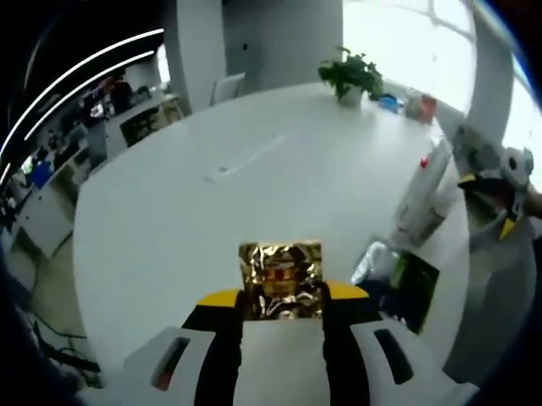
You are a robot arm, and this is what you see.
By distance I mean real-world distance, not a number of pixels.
- What's the distance between the spot at pixel (409,200) and the spot at pixel (358,222)?
- 10.2 cm
- Estimate how far the spot at pixel (240,150) lies from the table at pixel (169,220) in the physical scene.
- 26.6 cm
- dist the spot at pixel (373,227) to the spot at pixel (216,212)?
- 28.6 cm
- How far is the table at pixel (169,220) from where the picture was taken?
- 30.9 cm
- Does the spot at pixel (240,150) fall at a range of less than 30 cm from the camera? True or false?
- false
- So how far away from us is the spot at pixel (358,222) in this picture?
- 29.2 cm
